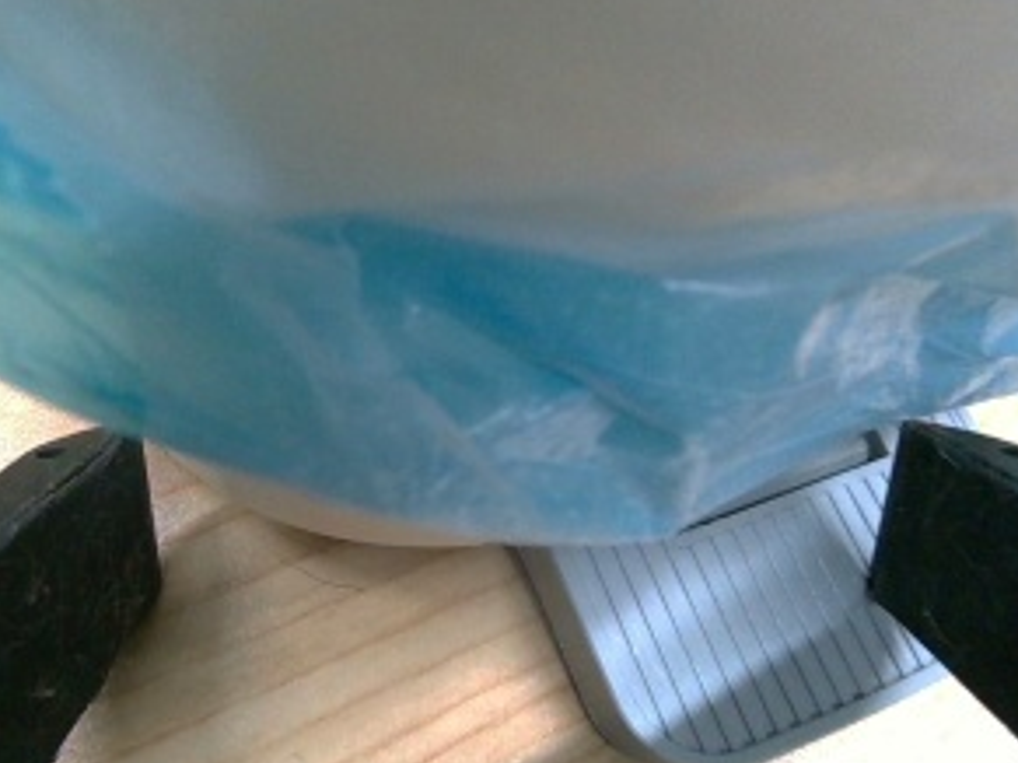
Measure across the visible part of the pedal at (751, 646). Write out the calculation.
Physical size: about 3.1 cm
Endpoints: (711, 519), (784, 750)
Size in pixels = sqrt((784 - 711)^2 + (750 - 519)^2) = 242 px
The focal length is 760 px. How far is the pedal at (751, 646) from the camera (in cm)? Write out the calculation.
Depth = focal length * physical size / size in pixels = 760 * 3.1 / 242 = 9.7 cm
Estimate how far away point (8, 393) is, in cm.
10.9
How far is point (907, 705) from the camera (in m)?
0.103
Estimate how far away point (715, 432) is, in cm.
9.0
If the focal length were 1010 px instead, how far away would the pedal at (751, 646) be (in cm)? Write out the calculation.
Depth = focal length * physical size / size in pixels = 1010 * 3.1 / 242 = 12.9 cm
